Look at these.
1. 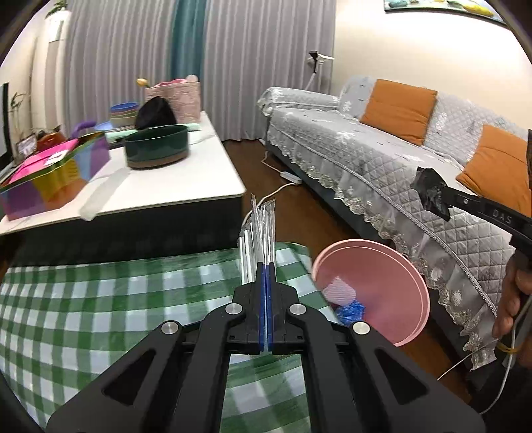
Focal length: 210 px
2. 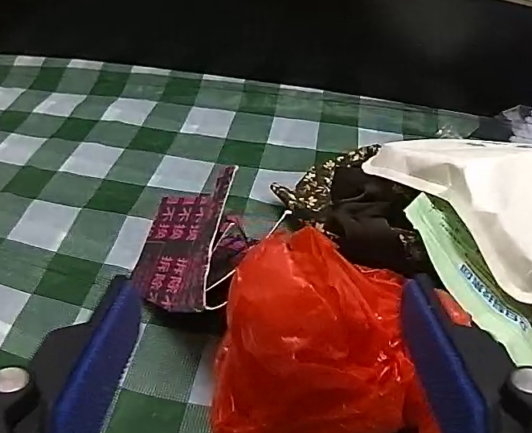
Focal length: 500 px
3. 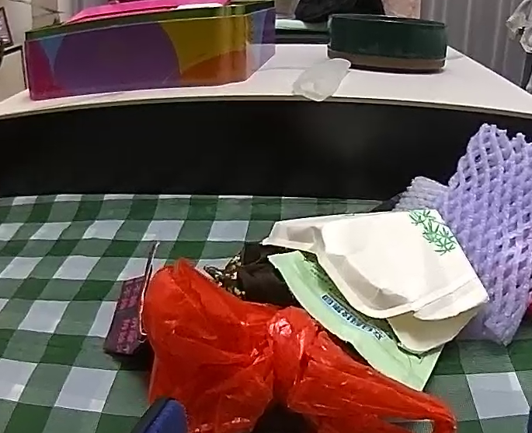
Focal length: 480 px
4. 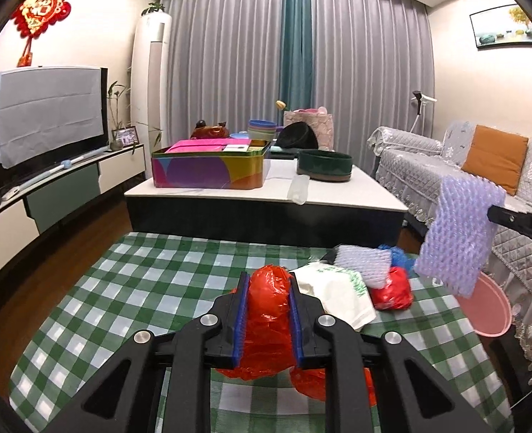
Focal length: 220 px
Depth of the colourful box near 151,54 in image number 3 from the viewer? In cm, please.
approximately 43.2cm
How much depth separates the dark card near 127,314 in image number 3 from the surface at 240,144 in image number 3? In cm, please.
approximately 14.5cm
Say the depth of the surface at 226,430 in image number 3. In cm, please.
approximately 19.1cm
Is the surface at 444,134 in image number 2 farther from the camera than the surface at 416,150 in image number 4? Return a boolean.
false
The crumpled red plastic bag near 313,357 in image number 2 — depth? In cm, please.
approximately 11.5cm
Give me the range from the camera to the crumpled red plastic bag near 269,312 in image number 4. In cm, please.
approximately 10.3cm
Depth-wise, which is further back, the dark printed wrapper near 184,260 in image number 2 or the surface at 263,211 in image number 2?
the surface at 263,211 in image number 2
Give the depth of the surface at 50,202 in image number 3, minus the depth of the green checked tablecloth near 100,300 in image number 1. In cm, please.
25.3cm
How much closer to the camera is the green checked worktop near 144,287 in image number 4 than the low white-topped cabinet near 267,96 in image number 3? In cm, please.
9.4cm
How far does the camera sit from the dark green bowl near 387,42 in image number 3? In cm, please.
approximately 48.9cm
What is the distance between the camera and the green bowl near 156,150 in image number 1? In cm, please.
approximately 32.3cm
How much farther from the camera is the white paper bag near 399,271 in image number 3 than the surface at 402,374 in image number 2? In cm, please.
11.2cm
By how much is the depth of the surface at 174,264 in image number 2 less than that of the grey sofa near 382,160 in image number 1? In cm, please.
40.0cm
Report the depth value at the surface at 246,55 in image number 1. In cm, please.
approximately 156.6cm
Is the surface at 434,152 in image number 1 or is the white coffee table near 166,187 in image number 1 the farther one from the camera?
the surface at 434,152 in image number 1
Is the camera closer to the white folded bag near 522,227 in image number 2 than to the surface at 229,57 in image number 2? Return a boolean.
true
